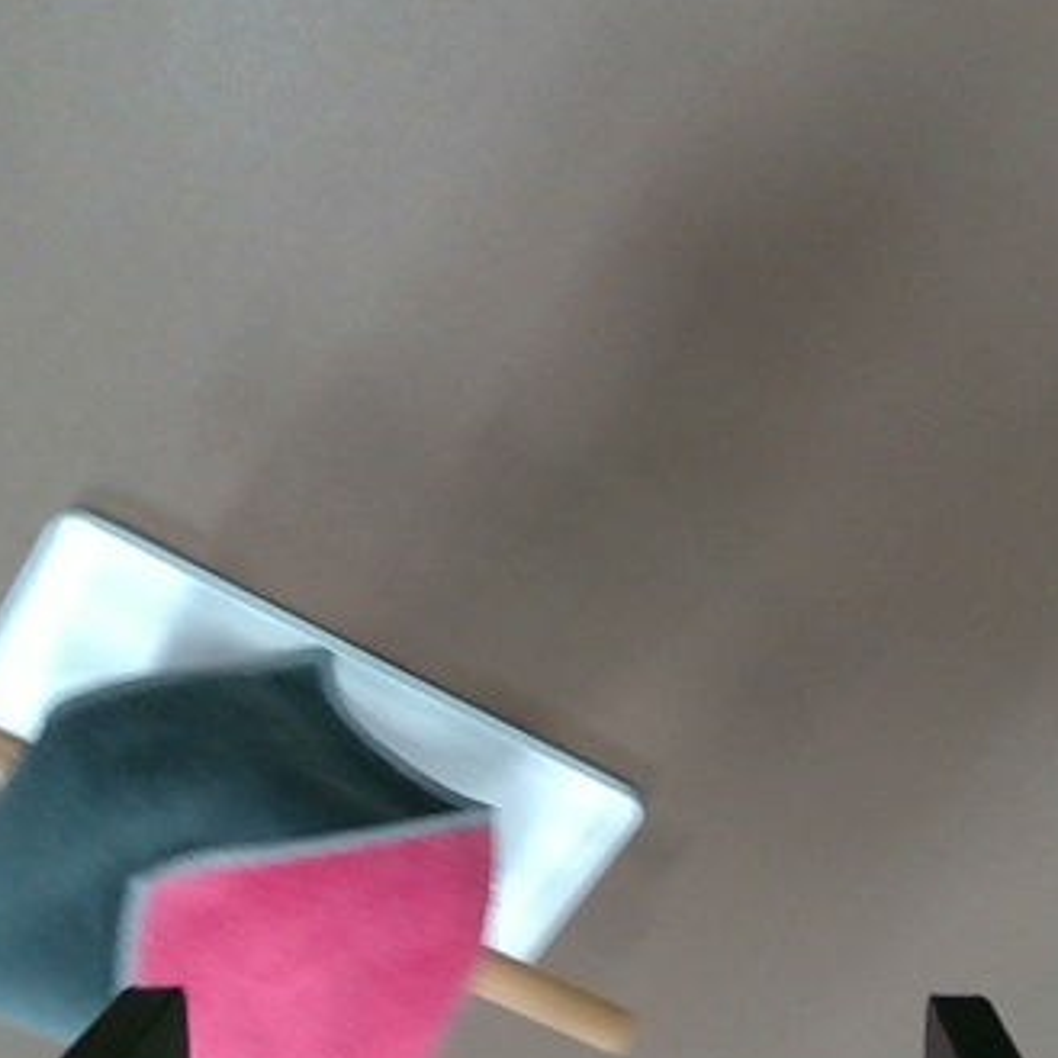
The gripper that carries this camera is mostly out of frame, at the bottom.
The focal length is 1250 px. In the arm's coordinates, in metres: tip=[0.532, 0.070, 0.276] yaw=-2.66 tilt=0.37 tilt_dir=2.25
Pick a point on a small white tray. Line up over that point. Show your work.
Small white tray: pixel (133, 606)
Where the gripper would land: (541, 362)
Offset right in the picture ≈ -0.152 m
Offset up in the picture ≈ -0.082 m
Picture right, in the arm's axes = (cos(yaw), sin(yaw)) = (cos(-2.66), sin(-2.66)) = (-0.886, -0.463)
Picture up, in the arm's axes = (-sin(yaw), cos(yaw)) = (0.463, -0.886)
Move = offset right · picture right + offset up · picture up = -0.152 · (-0.886, -0.463) + (-0.082) · (0.463, -0.886) = (0.097, 0.143) m
New position = tip + move = (0.532, 0.070) + (0.097, 0.143) = (0.629, 0.213) m
Length of the move = √(0.097² + 0.143²) = 0.173 m
Lined up before the move (within 0.02 m)? 0.173 ≥ 0.02, so no
